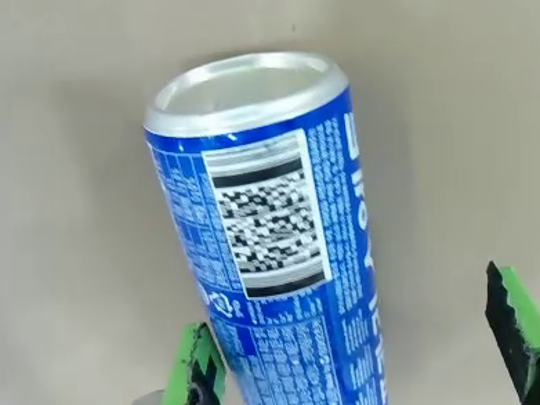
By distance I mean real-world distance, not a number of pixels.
est. distance the spot at pixel [25, 263] to the spot at pixel [278, 317]: 0.128 m
est. distance the spot at pixel [31, 331] to the spot at pixel [495, 198]: 0.213 m
est. distance the spot at pixel [441, 282] to the spot at pixel [176, 60]: 0.124 m
farther one between the spot at pixel [441, 282] and the spot at pixel [318, 393]: the spot at pixel [441, 282]
the spot at pixel [176, 60] range from camera: 0.148 m
the spot at pixel [25, 263] distance from viewpoint: 0.198 m
